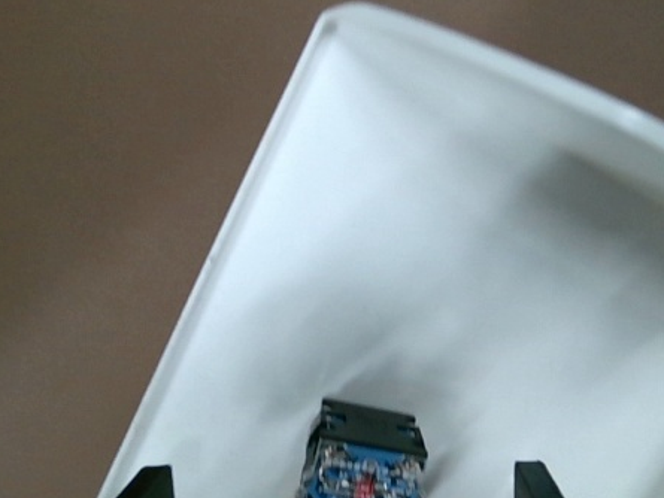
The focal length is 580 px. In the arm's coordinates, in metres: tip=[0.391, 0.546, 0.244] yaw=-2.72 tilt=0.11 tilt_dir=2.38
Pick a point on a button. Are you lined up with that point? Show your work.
Button: at (363, 486)
Going straight down, the gripper lands at: (344, 460)
Gap right in the image ≈ 0.005 m
Gap up in the image ≈ -0.008 m
Image right, in the arm's axes = (cos(yaw), sin(yaw)) = (cos(-2.72), sin(-2.72)) = (-0.912, -0.409)
Image up, in the arm's axes = (-sin(yaw), cos(yaw)) = (0.409, -0.912)
Move = gap right × image right + gap up × image up = 0.005 × (-0.912, -0.409) + (-0.008) × (0.409, -0.912) = (-0.008, 0.005) m
New position = tip + move = (0.391, 0.546) + (-0.008, 0.005) = (0.383, 0.551) m
Distance to move = √((-0.008)² + 0.005²) = 0.009 m
Lined up (within 0.02 m)? 0.009 < 0.02, so yes
